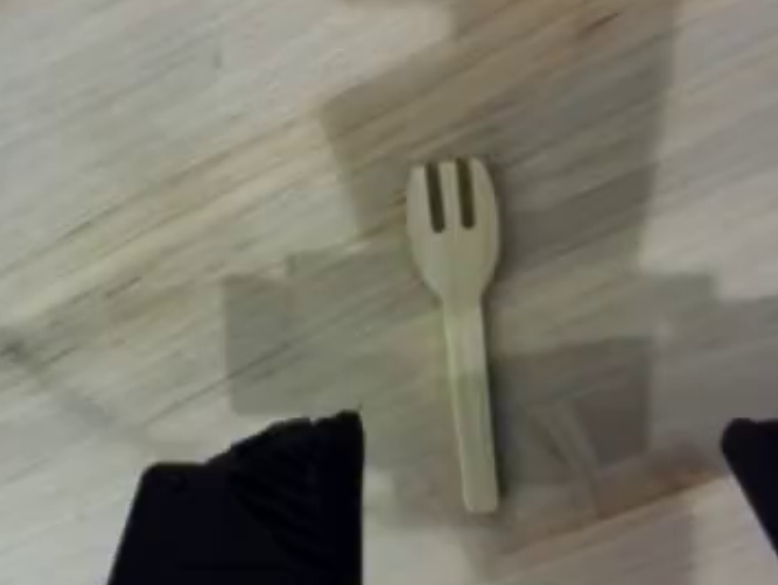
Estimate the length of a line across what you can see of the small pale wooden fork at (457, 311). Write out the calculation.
Physical size ≈ 11.1 cm
Endpoints: (449, 162), (470, 511)
Apparent size = √((470 - 449)² + (511 - 162)²) = 350 px
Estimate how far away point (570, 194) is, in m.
0.23
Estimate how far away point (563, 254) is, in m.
0.23
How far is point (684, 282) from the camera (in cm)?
23.5
